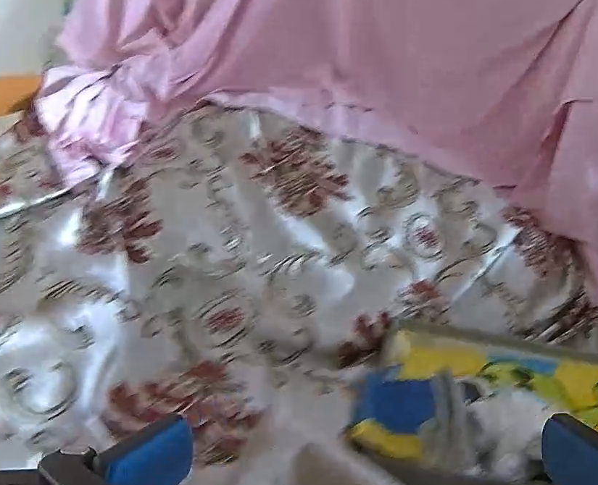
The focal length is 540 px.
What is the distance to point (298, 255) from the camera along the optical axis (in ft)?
2.072

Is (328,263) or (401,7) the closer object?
(328,263)

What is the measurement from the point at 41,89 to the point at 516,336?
0.789m

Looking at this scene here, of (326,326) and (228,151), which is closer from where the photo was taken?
(326,326)

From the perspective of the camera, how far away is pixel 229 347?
52.1 centimetres

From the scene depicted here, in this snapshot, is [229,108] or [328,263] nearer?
[328,263]

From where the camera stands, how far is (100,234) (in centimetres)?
56.0

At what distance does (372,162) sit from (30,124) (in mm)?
505

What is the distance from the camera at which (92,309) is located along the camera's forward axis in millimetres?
438

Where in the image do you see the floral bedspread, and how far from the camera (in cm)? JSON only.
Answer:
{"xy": [86, 253], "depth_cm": 50.9}

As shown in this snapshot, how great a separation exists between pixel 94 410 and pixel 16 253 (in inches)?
6.60

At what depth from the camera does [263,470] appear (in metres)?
0.276

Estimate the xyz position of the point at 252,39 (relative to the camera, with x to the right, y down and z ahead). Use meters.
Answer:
(-0.098, -0.397, 1.009)

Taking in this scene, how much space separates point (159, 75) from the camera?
93.4 centimetres

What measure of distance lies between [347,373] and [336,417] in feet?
0.284

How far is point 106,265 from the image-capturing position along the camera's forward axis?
50.7 centimetres

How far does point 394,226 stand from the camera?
2.305 feet

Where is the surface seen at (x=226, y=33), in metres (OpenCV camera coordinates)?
(-0.148, -0.407, 0.999)
